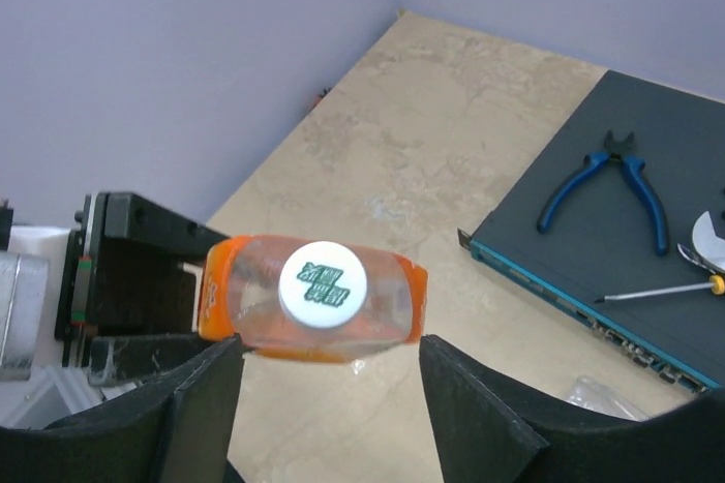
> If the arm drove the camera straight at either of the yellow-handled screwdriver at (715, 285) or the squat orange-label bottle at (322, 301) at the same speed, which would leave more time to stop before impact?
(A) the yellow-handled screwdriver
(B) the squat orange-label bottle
(A)
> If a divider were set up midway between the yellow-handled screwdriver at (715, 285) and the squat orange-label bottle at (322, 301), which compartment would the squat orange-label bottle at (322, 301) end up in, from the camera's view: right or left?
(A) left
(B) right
(A)
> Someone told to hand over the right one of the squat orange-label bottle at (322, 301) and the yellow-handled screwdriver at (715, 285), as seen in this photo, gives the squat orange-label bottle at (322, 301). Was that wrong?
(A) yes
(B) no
(A)
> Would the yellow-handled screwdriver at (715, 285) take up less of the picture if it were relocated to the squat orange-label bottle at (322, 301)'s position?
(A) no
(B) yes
(A)
